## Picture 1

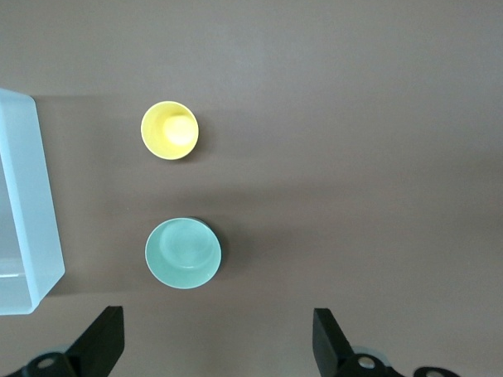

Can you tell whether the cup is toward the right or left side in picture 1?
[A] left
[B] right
A
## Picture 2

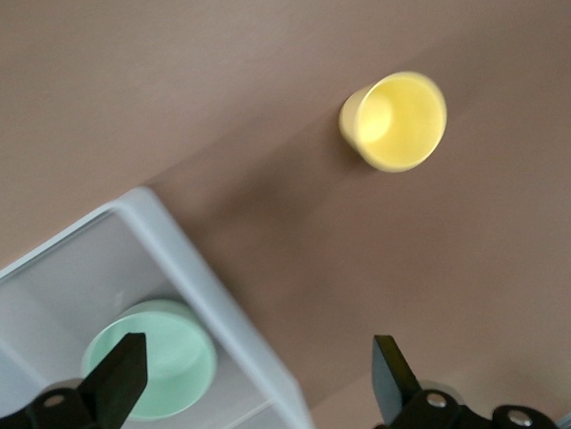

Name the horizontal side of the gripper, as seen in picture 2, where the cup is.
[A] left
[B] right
B
